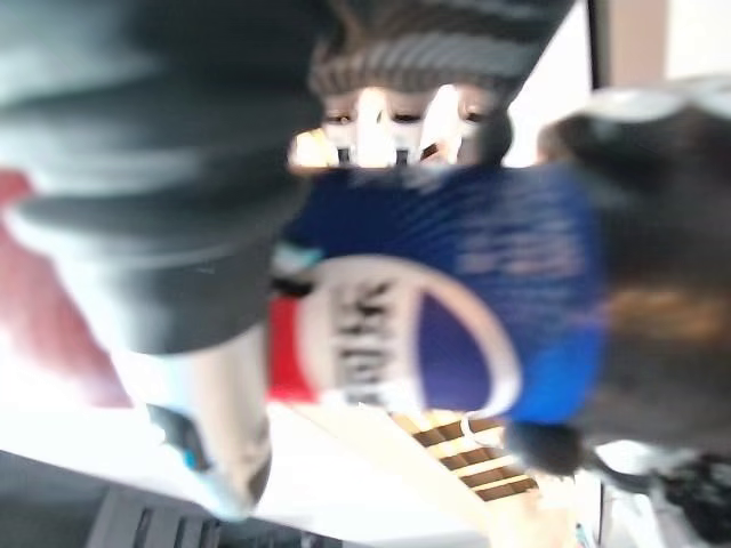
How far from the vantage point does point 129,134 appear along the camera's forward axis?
0.043 m

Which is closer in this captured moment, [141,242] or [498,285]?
[141,242]

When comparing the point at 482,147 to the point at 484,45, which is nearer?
the point at 484,45

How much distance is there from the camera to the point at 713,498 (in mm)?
147

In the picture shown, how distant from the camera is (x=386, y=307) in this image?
0.081m

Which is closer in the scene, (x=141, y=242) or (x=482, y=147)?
(x=141, y=242)

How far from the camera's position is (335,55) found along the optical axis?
68mm

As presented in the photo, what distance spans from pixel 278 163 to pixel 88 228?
0.089 ft

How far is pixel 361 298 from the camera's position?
8.2 cm

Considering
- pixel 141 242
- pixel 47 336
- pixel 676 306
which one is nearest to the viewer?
pixel 141 242

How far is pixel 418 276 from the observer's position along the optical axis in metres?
0.080

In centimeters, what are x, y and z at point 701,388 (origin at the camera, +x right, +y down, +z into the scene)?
(7.2, 2.0, 7.3)

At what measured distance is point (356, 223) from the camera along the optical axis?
3.29 inches

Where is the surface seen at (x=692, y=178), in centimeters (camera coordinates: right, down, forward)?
(6.6, -2.2, 6.9)

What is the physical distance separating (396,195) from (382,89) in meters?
0.025

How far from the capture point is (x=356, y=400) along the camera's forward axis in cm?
8.7

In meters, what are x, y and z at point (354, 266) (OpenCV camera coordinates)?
(0.001, -0.006, 0.082)

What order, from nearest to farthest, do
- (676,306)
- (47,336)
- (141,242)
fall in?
(141,242) < (676,306) < (47,336)

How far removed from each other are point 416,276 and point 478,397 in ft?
0.101

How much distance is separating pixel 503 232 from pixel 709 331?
0.140ft

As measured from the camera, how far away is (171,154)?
45 mm

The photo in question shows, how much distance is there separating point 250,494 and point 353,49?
4.13 inches

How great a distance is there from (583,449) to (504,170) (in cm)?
7.2
